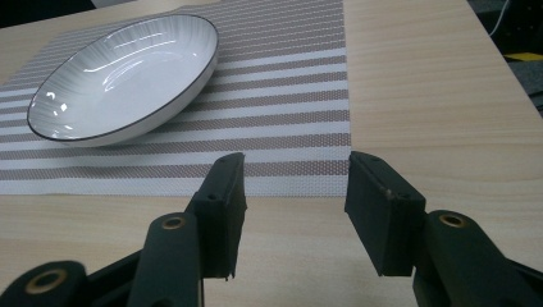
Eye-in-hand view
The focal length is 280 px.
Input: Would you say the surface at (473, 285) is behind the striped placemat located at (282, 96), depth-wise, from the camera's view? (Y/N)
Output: N.
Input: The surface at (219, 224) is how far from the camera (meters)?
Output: 0.073 meters.
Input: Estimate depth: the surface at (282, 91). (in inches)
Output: 9.3 inches.
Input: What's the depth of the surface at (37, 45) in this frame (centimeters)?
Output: 44.0 centimeters.
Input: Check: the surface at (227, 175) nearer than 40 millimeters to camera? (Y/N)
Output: N.
